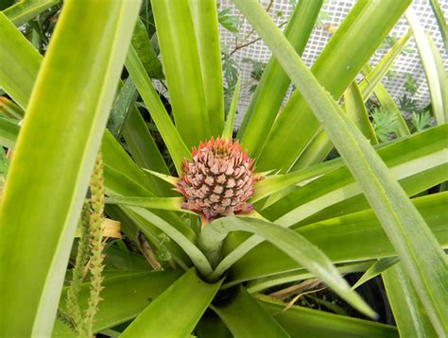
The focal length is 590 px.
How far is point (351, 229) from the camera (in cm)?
58.6
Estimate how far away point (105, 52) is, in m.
0.358
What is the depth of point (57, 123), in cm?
36.3
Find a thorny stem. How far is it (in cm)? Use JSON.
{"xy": [78, 271], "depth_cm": 42.0}
